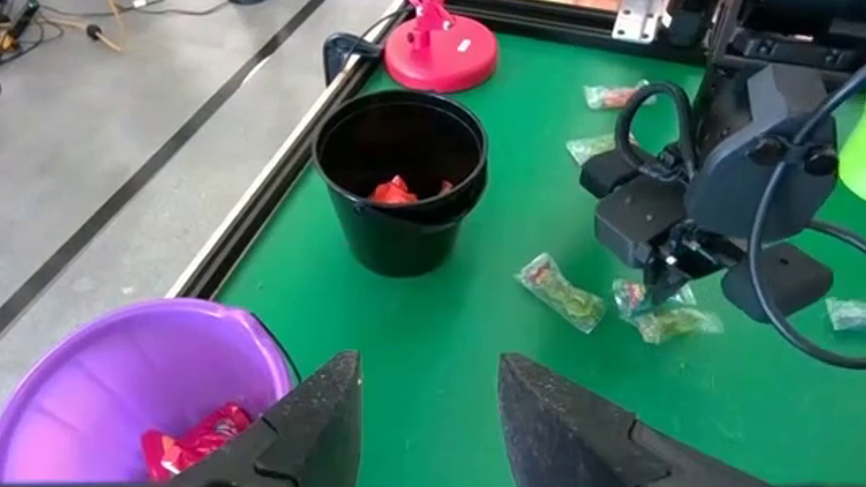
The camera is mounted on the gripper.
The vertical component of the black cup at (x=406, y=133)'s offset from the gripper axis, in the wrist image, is 1.7 cm up.
